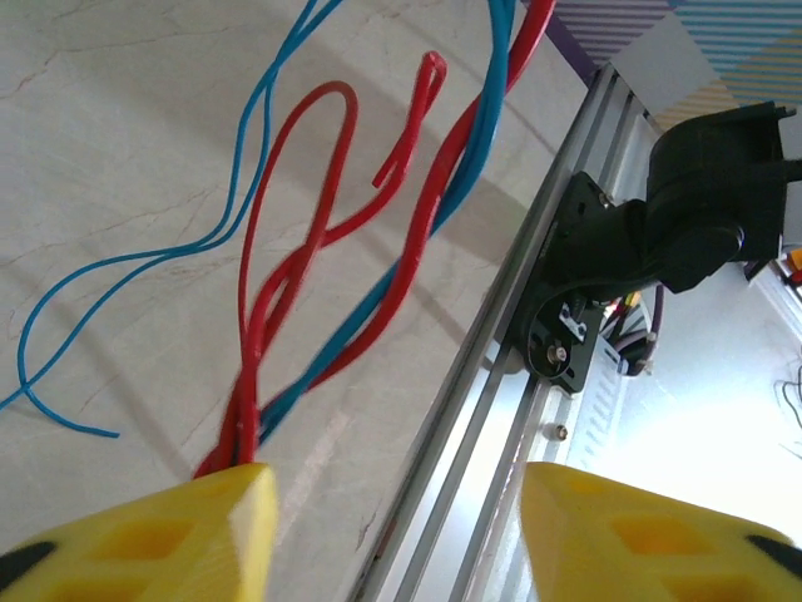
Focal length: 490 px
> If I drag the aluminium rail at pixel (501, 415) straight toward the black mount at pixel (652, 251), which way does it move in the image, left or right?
Right
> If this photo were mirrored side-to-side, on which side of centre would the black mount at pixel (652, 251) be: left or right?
Left
